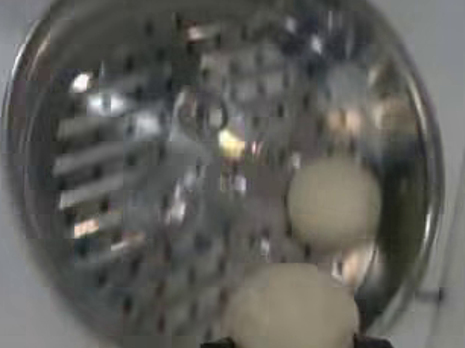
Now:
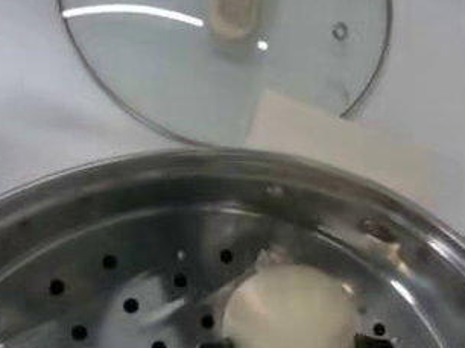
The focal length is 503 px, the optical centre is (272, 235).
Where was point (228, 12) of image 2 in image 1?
out of view
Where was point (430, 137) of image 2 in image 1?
hidden
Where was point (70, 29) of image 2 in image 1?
out of view
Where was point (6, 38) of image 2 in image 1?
out of view
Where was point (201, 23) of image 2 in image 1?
out of view
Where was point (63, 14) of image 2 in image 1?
out of view
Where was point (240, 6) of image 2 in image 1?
out of view
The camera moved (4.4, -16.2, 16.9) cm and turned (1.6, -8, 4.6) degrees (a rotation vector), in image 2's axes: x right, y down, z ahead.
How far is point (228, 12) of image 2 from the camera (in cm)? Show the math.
Same point in image 1: out of view, so can't triangulate
Depth: about 38.7 cm
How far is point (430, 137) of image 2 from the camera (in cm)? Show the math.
Same point in image 1: hidden, so can't triangulate
Depth: about 44.4 cm
